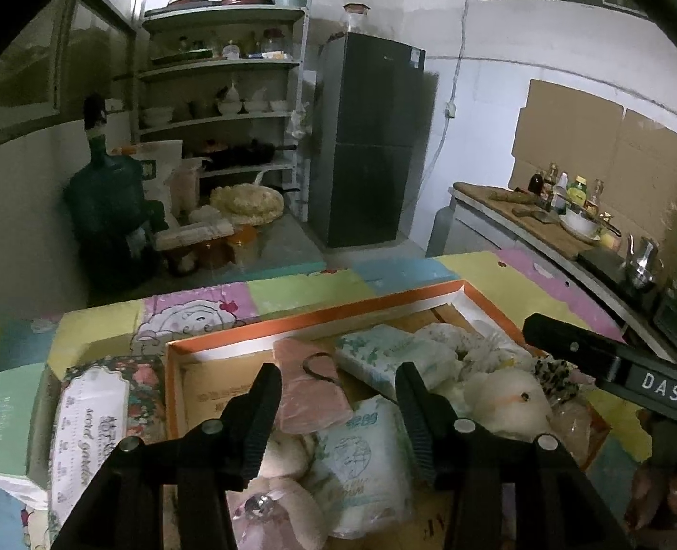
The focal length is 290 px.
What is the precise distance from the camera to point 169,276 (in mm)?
785

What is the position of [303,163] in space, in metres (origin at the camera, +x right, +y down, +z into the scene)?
(-0.254, -0.813, 2.001)

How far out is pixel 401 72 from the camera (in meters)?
1.457

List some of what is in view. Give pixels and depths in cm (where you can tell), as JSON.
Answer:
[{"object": "fridge", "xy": [372, 147], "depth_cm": 174.3}, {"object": "white plush", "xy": [506, 397], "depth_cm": 12.4}, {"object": "pink plush", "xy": [277, 519], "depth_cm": 10.2}, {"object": "water jug", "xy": [106, 200]}, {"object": "pale green box", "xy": [10, 419]}, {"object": "floral tin", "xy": [101, 414]}]

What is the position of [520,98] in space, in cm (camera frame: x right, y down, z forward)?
(96.5, -96.5, 112.6)

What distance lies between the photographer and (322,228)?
202.4cm

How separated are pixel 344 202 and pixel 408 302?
168.7 cm

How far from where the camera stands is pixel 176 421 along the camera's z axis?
0.150m

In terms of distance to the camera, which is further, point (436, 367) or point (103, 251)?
point (103, 251)

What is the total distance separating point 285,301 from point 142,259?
677 millimetres

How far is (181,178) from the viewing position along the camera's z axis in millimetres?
1057

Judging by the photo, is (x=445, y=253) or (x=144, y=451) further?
(x=445, y=253)

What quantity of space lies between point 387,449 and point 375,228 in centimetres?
207.8

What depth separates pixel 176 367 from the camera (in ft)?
0.626

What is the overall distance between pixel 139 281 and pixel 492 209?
3.841 ft

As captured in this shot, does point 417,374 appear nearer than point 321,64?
Yes

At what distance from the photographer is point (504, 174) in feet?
4.535

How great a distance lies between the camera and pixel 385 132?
1.711m
